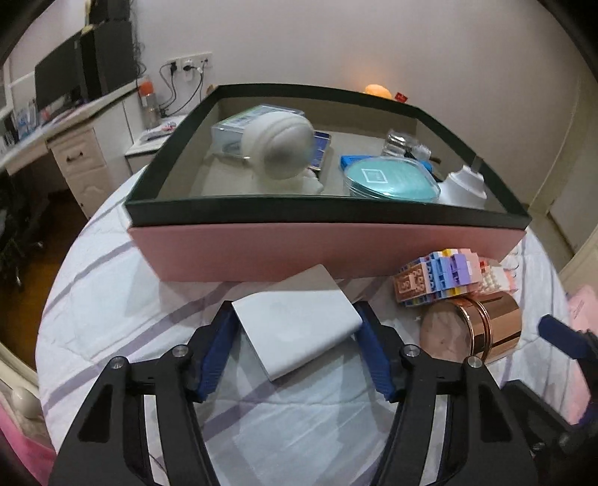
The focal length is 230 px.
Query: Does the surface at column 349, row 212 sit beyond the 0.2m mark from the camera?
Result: No.
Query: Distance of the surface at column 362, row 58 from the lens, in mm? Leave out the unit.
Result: 859
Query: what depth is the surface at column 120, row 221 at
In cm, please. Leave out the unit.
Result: 14.6
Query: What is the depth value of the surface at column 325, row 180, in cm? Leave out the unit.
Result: 18.8
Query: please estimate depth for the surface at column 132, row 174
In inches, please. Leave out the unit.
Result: 33.7
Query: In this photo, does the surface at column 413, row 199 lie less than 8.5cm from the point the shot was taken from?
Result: No.
